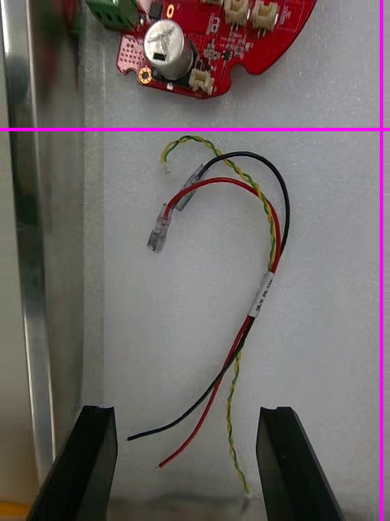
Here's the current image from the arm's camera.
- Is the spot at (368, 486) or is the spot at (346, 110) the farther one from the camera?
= spot at (368, 486)
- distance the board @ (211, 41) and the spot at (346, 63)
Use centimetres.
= 5.8
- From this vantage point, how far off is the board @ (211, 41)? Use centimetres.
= 12.7
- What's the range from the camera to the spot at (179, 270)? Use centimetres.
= 15.9
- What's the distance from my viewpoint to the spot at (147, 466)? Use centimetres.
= 18.5
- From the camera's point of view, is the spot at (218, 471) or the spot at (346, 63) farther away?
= spot at (218, 471)
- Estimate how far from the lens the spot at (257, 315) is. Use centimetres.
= 16.0
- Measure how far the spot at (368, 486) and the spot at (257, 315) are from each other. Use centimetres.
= 11.9
